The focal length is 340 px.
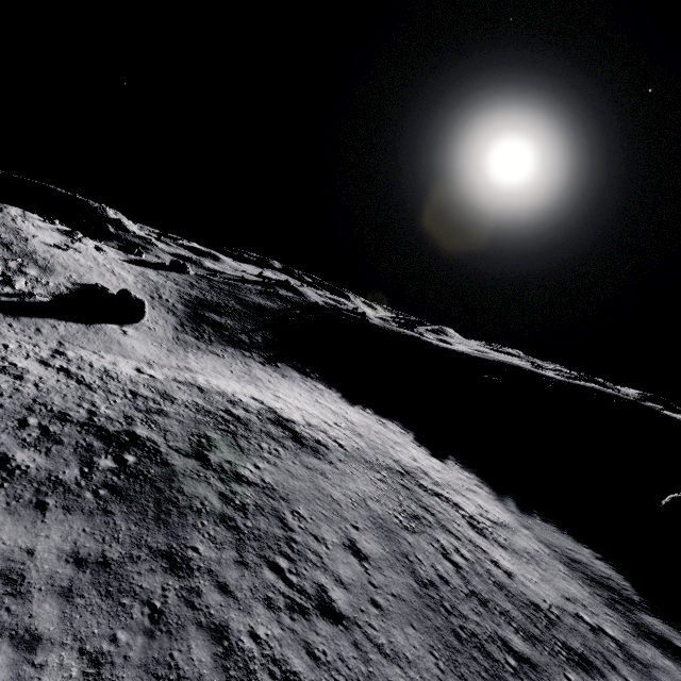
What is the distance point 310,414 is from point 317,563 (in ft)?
45.5

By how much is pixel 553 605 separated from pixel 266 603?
1338 cm

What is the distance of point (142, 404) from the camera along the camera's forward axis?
19109mm

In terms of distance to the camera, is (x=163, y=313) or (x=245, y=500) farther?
(x=163, y=313)

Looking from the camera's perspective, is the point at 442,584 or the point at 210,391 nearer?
the point at 442,584

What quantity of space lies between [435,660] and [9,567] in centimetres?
1267

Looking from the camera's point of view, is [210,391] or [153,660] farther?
[210,391]

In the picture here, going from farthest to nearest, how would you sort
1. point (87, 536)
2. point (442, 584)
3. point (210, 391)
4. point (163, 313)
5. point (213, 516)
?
point (163, 313), point (210, 391), point (442, 584), point (213, 516), point (87, 536)

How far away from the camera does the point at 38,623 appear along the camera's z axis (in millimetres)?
8227

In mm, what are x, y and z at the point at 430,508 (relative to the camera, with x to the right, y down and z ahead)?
(5058, 9428, 19156)

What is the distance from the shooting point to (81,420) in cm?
1584

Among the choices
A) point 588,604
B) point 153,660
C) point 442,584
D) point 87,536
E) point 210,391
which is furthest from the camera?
point 210,391

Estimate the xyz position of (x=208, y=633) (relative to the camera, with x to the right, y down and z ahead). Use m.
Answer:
(-3.60, 7.96, 9.25)

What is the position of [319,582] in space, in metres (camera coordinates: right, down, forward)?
(-0.73, 8.50, 11.95)

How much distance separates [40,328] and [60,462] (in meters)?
15.9

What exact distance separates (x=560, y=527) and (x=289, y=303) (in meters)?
50.0

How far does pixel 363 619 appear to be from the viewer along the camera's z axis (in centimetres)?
1120

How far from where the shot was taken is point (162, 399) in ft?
67.3

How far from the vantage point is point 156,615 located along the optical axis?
9242 mm

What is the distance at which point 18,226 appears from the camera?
115ft

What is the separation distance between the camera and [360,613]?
448 inches

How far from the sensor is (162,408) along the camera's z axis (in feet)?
63.9

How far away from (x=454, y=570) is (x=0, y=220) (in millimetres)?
48213
